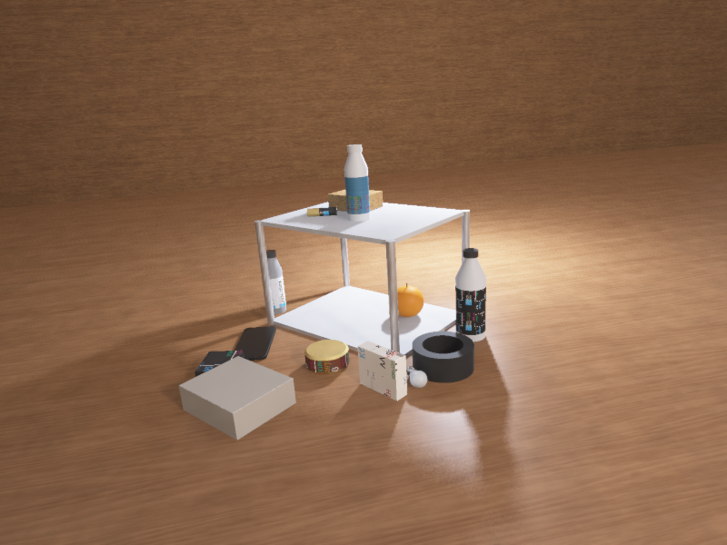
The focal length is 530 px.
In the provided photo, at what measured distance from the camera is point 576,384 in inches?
35.72

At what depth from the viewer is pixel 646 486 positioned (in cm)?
67.2

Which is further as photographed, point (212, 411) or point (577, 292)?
point (577, 292)

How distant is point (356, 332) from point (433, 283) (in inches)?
14.41

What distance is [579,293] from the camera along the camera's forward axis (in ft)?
4.25

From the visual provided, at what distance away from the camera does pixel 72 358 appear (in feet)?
3.69

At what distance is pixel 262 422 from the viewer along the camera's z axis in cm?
85.0

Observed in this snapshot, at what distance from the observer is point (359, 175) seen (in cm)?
106.6

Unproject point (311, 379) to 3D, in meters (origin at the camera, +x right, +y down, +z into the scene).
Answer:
(-0.097, 0.198, 0.980)

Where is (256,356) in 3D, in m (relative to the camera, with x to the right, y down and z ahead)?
(-0.215, 0.169, 1.063)

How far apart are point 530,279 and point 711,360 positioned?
51.1cm

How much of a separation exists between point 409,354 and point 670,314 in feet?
1.94

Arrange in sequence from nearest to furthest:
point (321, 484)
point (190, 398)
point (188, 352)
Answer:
point (321, 484) < point (190, 398) < point (188, 352)

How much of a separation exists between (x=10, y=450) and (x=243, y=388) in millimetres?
370

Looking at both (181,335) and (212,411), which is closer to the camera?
(212,411)

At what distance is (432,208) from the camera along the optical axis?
117.3 centimetres

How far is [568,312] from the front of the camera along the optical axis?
1197mm
